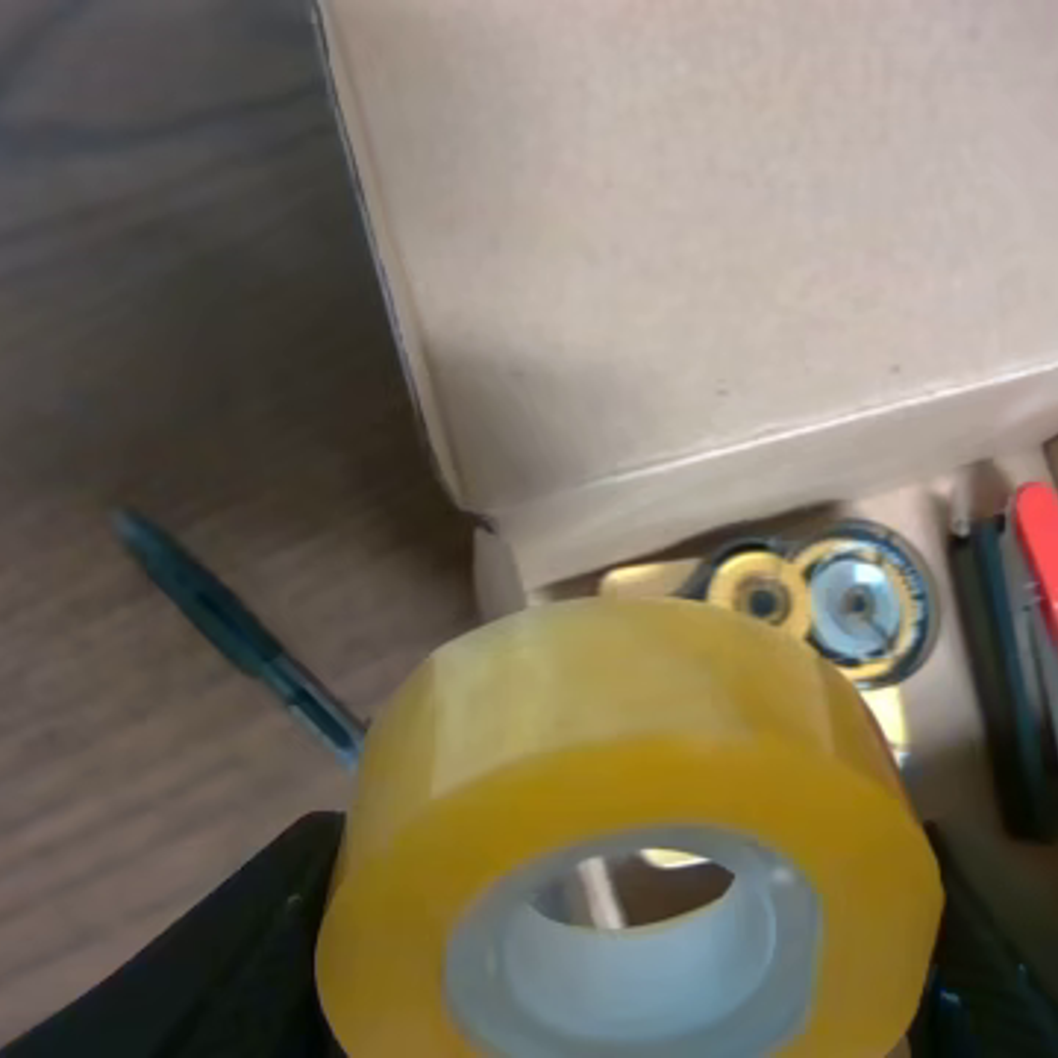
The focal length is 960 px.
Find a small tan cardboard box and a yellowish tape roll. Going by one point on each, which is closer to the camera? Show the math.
Small tan cardboard box: at (815, 251), depth: about 19.6 cm
Yellowish tape roll: at (621, 724), depth: about 7.0 cm
Comparison: 7.0 < 19.6
Answer: yellowish tape roll
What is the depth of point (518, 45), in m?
0.193
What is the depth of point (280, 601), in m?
0.261
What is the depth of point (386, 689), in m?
0.261
